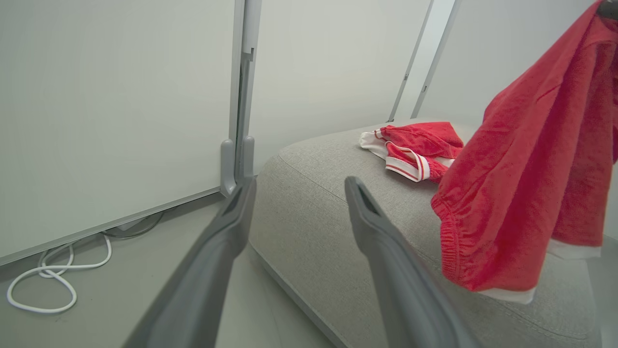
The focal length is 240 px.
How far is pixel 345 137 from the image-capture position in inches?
22.49

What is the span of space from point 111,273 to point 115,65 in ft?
1.528

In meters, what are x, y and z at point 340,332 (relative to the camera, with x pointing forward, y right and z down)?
(0.386, 0.051, 0.274)

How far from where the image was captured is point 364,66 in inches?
41.50

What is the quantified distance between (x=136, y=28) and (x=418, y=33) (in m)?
1.303

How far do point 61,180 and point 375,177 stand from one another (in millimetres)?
620

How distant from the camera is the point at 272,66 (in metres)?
0.717

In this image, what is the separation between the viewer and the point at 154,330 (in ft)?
0.156

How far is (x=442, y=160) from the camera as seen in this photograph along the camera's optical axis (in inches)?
16.97

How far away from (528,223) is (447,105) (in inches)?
51.38

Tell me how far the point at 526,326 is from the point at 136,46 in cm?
73.9

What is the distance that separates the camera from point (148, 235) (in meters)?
0.651

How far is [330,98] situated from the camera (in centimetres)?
98.6

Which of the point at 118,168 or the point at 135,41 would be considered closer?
the point at 135,41

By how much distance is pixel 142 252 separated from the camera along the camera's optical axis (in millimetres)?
602

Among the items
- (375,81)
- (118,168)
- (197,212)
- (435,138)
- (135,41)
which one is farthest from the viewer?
(375,81)

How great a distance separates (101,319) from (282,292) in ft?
1.227

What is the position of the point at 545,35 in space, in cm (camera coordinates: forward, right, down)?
(93.4, 98.9, -55.0)

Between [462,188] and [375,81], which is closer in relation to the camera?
[462,188]

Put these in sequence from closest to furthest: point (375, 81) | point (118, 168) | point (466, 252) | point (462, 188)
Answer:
point (466, 252) < point (462, 188) < point (118, 168) < point (375, 81)

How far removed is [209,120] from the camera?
2.126 ft

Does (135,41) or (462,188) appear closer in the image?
(462,188)

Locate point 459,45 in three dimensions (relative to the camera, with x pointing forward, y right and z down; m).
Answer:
(1.187, 0.767, -0.623)
